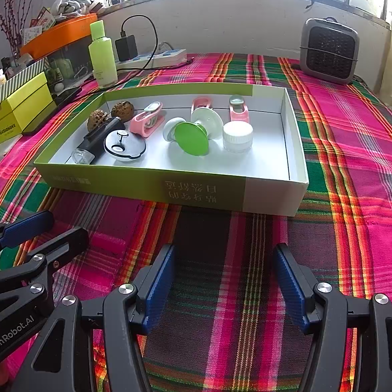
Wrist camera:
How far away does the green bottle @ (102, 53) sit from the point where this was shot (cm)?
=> Depth: 31.3 centimeters.
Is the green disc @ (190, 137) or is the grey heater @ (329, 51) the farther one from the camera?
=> Farther: the grey heater
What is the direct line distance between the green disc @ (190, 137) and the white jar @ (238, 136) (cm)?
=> About 4.0 centimeters.
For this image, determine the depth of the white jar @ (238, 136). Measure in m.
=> It's 0.164 meters away.
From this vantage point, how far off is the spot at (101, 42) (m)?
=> That's 0.295 meters.
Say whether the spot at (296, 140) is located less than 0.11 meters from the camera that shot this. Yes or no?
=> No
